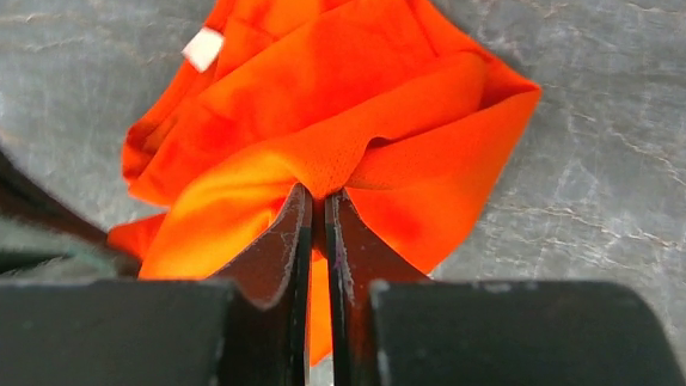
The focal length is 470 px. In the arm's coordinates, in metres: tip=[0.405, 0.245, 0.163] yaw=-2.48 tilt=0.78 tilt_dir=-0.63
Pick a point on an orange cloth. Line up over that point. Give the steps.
Orange cloth: pixel (341, 83)
Spot straight below the gripper: (320, 194)
Offset right in the image ~ -0.024 m, ignoring height (the point only appears right of the landing spot because of the viewpoint)
Offset up in the image ~ 0.031 m
Image right, in the arm's axes = (cos(yaw), sin(yaw)) = (cos(-2.48), sin(-2.48)) = (-0.789, -0.614)
Image up, in the arm's axes = (-sin(yaw), cos(yaw)) = (0.614, -0.789)
Move = offset right * image right + offset up * image up = -0.024 * (-0.789, -0.614) + 0.031 * (0.614, -0.789) = (0.038, -0.010) m
New position = tip + move = (0.405, 0.245) + (0.038, -0.010) = (0.443, 0.235) m
Distance to move = sqrt(0.038**2 + (-0.010)**2) = 0.039 m
Lined up before the move (within 0.02 m)? 0.039 >= 0.02, so no
